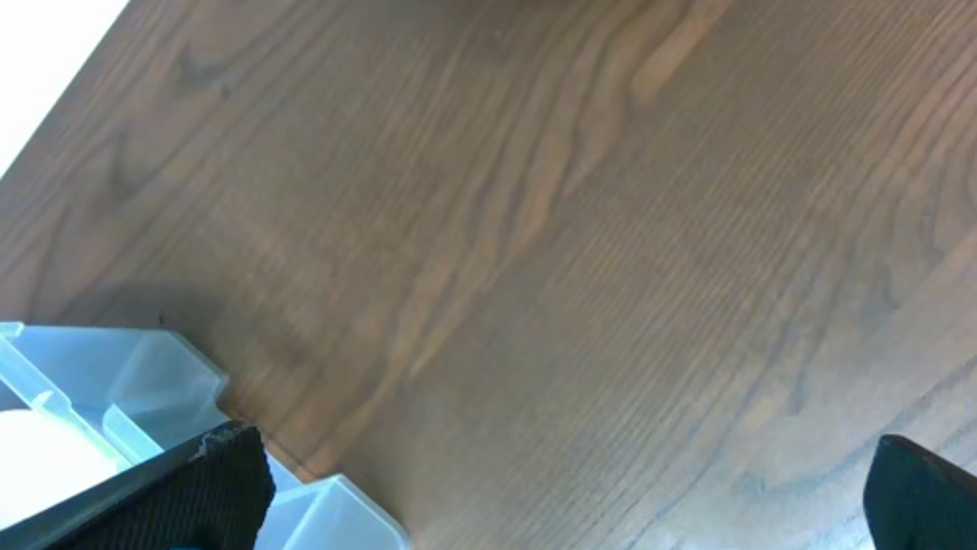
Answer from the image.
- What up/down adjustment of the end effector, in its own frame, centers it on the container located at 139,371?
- down 6.1 inches
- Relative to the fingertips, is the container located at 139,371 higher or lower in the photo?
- higher
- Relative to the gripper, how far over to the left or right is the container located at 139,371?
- left 10.2 inches
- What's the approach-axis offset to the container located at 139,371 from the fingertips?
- 9.6 inches
